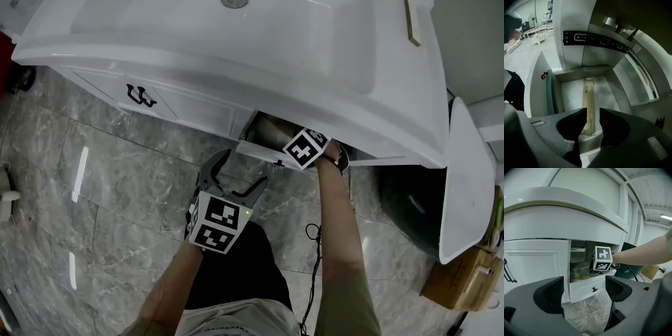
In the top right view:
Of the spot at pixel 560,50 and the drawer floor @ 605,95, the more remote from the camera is the drawer floor @ 605,95.
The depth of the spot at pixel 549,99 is 3.4 in.
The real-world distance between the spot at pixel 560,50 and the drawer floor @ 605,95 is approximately 8.3 in.
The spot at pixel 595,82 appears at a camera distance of 8.3 in.
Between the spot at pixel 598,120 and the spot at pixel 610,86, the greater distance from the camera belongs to the spot at pixel 610,86.
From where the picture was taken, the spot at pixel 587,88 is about 7.3 in away.
